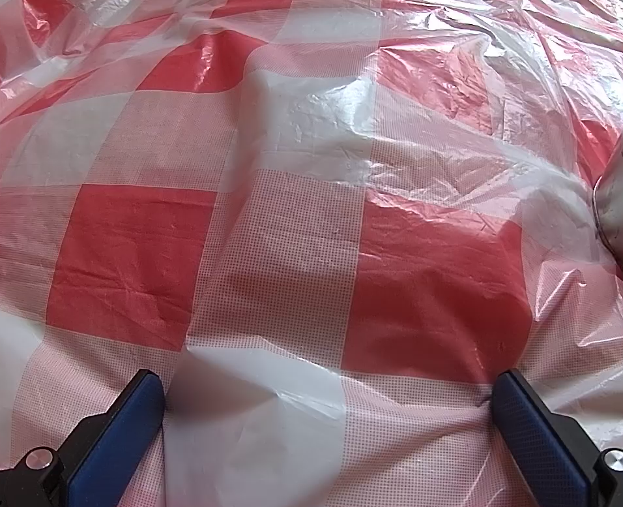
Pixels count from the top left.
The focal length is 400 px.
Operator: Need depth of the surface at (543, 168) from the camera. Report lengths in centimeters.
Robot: 14.7 cm.
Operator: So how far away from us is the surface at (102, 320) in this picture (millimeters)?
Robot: 114 mm.
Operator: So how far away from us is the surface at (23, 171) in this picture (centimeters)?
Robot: 14.4 cm.
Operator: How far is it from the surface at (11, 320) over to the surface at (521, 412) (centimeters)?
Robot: 16.0 cm.
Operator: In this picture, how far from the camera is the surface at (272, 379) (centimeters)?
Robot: 9.5 cm.
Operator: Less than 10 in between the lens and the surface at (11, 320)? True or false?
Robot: True.
